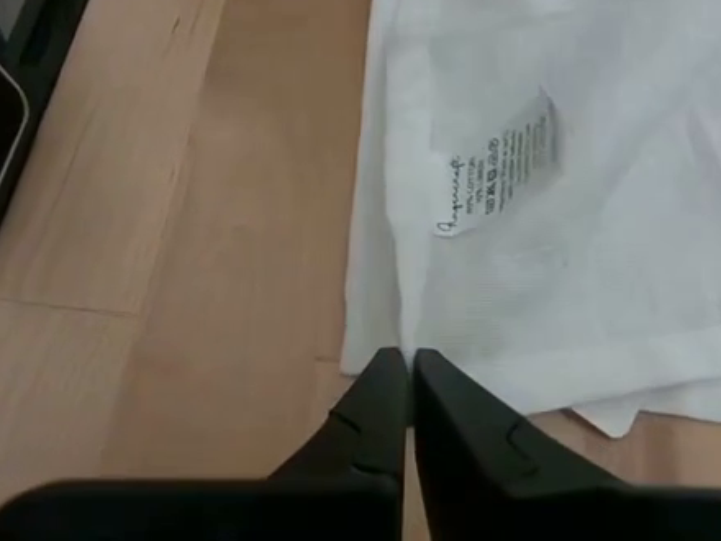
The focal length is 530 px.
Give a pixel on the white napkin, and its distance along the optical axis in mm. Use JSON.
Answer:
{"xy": [656, 192], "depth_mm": 152}

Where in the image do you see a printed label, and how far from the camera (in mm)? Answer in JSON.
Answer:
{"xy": [502, 166], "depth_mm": 149}

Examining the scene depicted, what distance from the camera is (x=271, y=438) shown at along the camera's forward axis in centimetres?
12.7

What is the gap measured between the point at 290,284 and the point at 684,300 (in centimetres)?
10.6

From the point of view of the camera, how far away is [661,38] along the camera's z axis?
16.9cm

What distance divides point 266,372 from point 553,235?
0.08 metres

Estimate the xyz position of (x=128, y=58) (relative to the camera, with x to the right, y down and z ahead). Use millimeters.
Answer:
(-73, -66, 166)

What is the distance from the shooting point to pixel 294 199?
15.1cm

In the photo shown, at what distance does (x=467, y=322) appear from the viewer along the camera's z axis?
0.444 ft

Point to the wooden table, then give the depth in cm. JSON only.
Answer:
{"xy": [213, 225], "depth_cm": 14.7}

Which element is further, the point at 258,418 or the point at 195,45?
the point at 195,45

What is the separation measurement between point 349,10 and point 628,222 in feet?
0.36

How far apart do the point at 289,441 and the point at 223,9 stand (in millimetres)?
139

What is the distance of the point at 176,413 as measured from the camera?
0.13m

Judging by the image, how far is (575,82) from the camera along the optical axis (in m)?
0.16

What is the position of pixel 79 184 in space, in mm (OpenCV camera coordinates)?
(-79, -24, 149)

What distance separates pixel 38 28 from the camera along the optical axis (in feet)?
0.55

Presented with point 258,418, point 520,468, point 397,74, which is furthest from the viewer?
point 397,74

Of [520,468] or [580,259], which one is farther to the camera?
[580,259]

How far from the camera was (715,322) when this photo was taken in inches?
5.58
